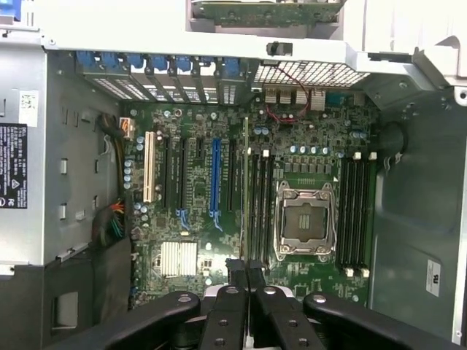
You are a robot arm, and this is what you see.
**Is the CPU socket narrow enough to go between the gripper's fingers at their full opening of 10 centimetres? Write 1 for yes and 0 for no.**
1

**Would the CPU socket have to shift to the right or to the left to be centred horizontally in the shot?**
Left

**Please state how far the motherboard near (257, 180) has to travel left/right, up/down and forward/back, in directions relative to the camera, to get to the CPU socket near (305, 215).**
Right by 6.2 centimetres / down by 4.5 centimetres / forward by 0.2 centimetres

